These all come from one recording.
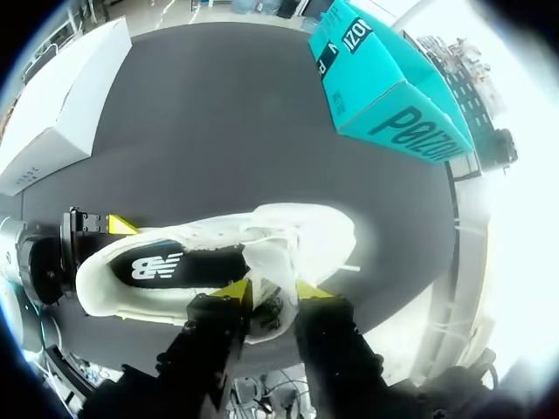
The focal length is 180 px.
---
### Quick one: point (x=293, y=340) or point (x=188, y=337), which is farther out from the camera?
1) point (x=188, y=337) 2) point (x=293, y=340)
2

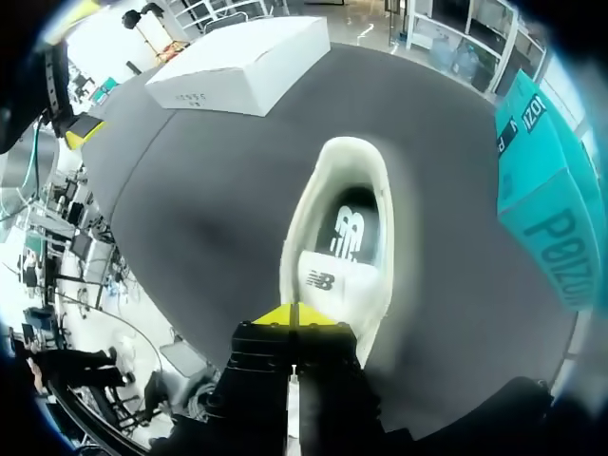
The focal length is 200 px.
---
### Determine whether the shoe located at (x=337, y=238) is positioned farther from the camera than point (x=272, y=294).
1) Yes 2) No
2

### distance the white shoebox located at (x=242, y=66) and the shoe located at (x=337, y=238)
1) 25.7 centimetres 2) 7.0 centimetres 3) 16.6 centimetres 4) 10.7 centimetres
1

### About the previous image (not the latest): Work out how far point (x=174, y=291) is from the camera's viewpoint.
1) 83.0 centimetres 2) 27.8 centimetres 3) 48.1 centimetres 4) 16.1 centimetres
4

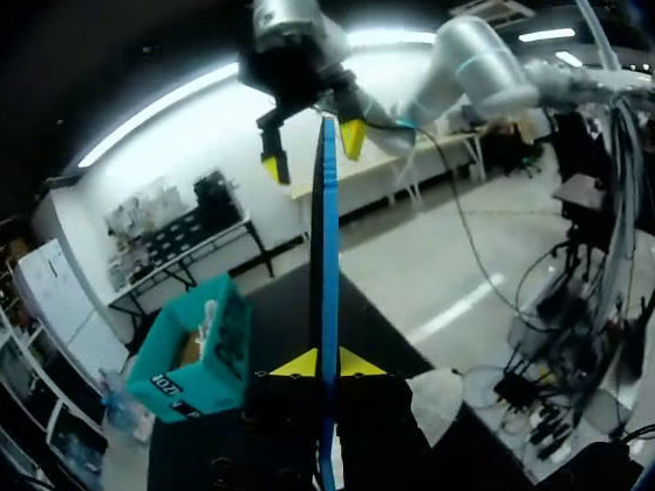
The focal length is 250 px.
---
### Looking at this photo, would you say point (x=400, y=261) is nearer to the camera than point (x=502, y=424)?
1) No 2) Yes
1

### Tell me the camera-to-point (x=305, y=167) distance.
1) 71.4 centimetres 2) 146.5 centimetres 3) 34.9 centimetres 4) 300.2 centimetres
4

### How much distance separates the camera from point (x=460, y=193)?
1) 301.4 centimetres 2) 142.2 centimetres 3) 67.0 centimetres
1

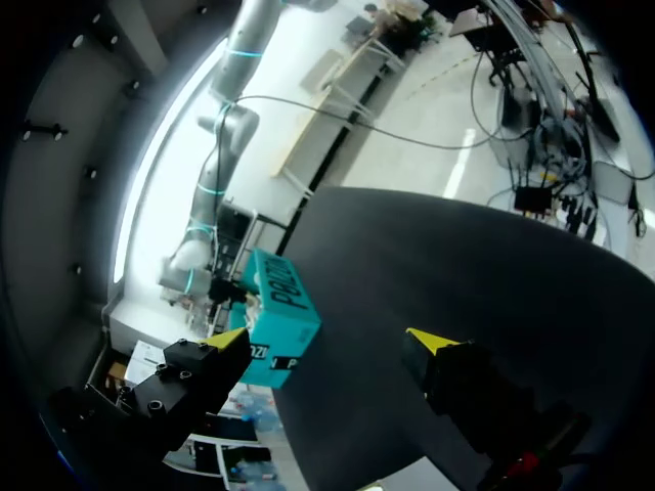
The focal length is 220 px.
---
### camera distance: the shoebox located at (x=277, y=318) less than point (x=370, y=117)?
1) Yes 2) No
1

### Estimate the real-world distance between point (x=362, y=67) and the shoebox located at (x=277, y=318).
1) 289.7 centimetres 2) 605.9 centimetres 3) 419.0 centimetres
3

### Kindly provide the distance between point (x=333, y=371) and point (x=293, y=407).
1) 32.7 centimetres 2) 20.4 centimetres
2

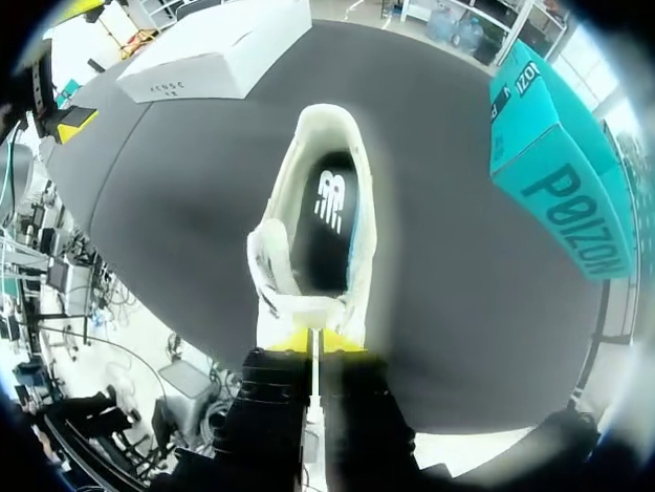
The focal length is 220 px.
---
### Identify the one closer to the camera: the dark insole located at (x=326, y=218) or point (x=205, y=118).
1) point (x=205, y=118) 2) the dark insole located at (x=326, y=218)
2

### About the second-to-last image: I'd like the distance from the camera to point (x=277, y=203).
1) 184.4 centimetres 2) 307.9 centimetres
2

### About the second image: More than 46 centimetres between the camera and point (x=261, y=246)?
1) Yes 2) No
2

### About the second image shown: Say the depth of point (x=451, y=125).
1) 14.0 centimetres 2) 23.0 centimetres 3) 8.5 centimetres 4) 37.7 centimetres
2

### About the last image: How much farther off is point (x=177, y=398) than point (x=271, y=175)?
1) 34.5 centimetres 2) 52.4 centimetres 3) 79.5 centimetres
1

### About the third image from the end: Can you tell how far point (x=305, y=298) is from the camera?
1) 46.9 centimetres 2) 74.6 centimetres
2

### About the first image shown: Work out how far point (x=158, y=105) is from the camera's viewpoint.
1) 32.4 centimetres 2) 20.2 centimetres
2

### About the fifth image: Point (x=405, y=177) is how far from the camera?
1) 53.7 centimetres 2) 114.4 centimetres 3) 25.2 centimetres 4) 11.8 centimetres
3

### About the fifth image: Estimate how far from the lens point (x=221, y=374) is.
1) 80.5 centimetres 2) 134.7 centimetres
1

